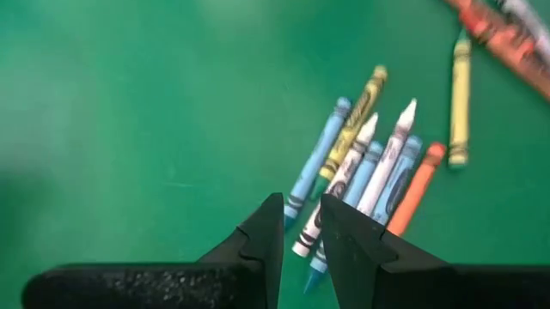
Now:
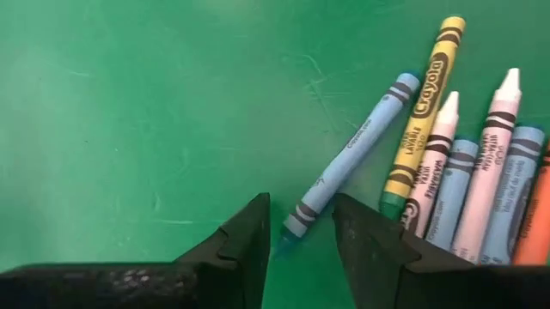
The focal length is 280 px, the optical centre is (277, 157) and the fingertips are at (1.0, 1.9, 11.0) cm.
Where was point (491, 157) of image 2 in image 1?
[386, 155]
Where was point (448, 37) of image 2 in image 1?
[373, 82]
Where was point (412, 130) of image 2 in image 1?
[341, 138]
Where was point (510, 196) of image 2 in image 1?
[393, 179]
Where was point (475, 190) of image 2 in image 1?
[375, 175]
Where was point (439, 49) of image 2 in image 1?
[367, 89]
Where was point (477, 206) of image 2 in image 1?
[375, 184]
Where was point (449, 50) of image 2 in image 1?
[373, 90]
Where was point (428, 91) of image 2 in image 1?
[355, 114]
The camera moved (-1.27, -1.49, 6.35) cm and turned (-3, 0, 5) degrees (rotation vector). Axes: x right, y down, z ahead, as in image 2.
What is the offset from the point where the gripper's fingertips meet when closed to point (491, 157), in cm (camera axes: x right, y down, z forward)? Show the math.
Match in image 1: (386, 155)
Lens distortion: small
Corrected for the turn = (386, 155) rotated by (3, 0, -5) degrees = (385, 131)
Parallax in x = 385 - 491 = -106 px
Pixels from centre = 385 - 277 = 108 px
Depth = (focal length × move right - pixels from centre × move ahead) / parallax = (280 × (-1.27) - 108 × 6.35) / (-106) = (-355.6 - 685.8) / (-106) = -1041.4 / (-106) = 9.8 cm
Right of the camera = (x - centre x) × depth / focal length = (491 - 277) × 9.8 / 280 = 7.5 cm
Down from the camera = (y - centre y) × depth / focal length = (157 - 157) × 9.8 / 280 = 0.0 cm
Offset = (right, down, depth) - fingertips = (7.5, 0.0, 9.8) - (1.0, 1.9, 11.0) = (6.5, -1.9, -1.2) cm
Would closing now pinch that exact spot? no
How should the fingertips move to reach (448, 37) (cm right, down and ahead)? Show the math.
Match in image 1: (373, 82)
Lens distortion: small
Corrected for the turn = (373, 82) rotated by (3, 0, -5) degrees = (367, 58)
Parallax in x = 367 - 448 = -81 px
Pixels from centre = 367 - 277 = 90 px
Depth = (focal length × move right - pixels from centre × move ahead) / parallax = (280 × (-1.27) - 90 × 6.35) / (-81) = (-355.6 - 571.5) / (-81) = -927.1 / (-81) = 11.4 cm
Right of the camera = (x - centre x) × depth / focal length = (448 - 277) × 11.4 / 280 = 7.0 cm
Down from the camera = (y - centre y) × depth / focal length = (37 - 157) × 11.4 / 280 = -4.9 cm
Offset = (right, down, depth) - fingertips = (7.0, -4.9, 11.4) - (1.0, 1.9, 11.0) = (6.0, -6.8, 0.4) cm
Would closing now pinch that exact spot? no
